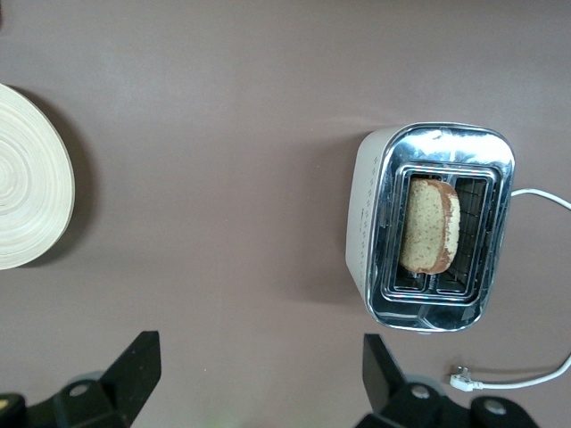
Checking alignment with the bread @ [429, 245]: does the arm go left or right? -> Right.
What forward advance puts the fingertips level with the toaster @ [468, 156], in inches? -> 8.8in.
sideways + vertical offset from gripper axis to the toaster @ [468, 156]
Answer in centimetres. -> Right: 21.2cm, up: 9.9cm.
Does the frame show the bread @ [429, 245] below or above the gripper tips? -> Above.
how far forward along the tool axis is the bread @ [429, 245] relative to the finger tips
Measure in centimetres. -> 20.6cm.
